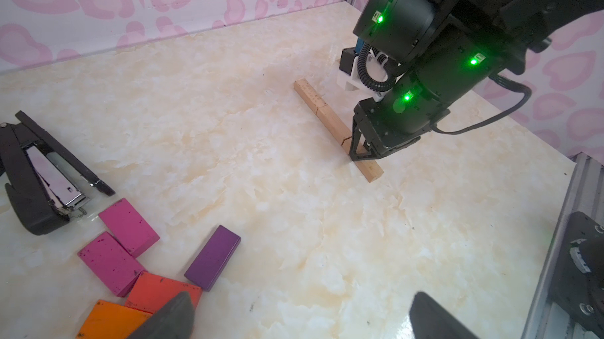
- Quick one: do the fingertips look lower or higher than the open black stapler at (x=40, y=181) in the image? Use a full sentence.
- In the image, the fingertips appear lower than the open black stapler at (x=40, y=181).
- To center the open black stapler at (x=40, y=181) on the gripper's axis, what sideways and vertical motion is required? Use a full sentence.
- The sideways and vertical offset from the gripper's axis to the open black stapler at (x=40, y=181) is 28.1 cm to the left and 2.5 cm down.
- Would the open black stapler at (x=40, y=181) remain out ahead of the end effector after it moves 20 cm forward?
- No.
